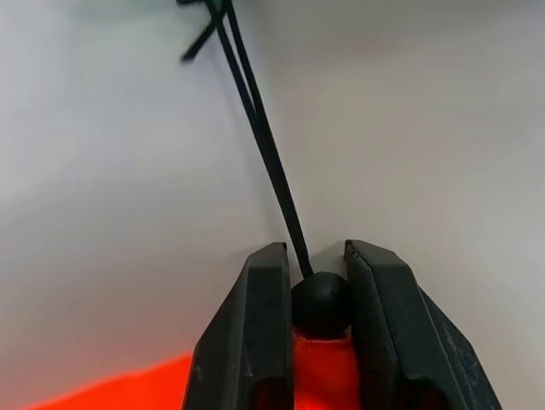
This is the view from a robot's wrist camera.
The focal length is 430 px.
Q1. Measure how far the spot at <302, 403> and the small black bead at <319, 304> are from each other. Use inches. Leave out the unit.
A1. 0.8

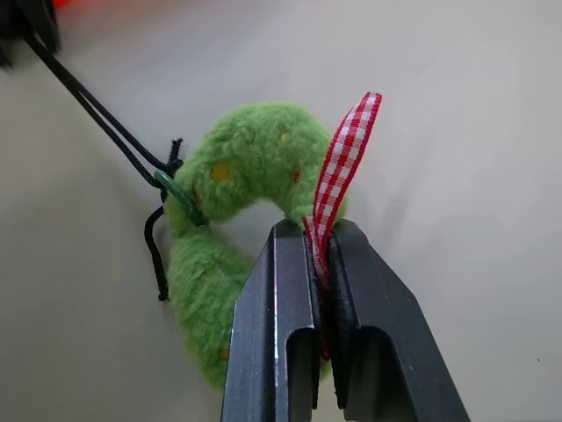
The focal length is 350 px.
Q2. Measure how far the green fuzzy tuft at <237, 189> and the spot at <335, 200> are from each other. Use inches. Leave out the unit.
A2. 1.4

